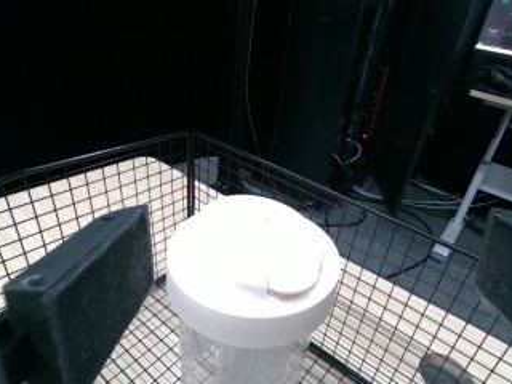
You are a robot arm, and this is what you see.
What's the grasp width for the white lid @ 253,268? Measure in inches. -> 3.1 in
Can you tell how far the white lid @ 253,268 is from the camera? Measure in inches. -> 5.8 in
